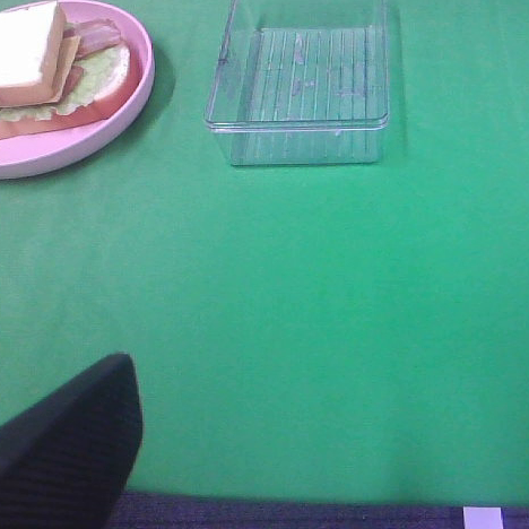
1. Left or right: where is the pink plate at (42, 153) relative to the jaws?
left
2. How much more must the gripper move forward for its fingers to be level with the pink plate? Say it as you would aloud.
fourteen inches
